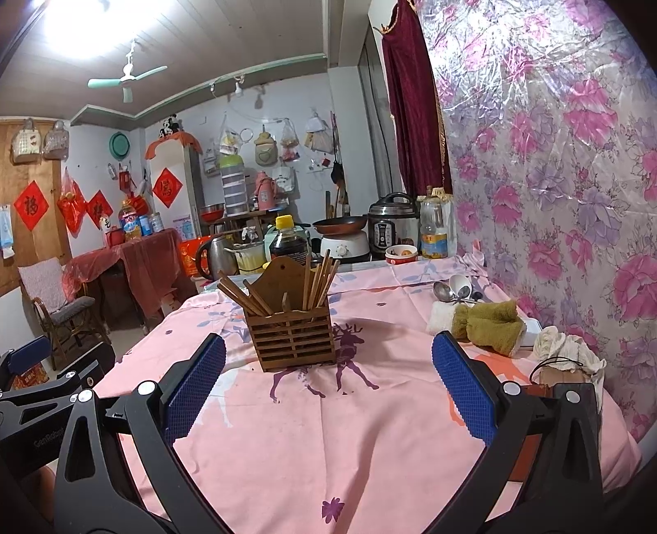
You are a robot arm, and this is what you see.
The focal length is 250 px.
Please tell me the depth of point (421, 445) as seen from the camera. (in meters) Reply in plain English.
Relative to the camera, point (421, 445) sits at a depth of 0.235 m.
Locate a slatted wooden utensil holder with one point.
(294, 339)
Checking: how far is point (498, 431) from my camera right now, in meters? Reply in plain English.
Point (498, 431) has a depth from the camera of 0.047 m.
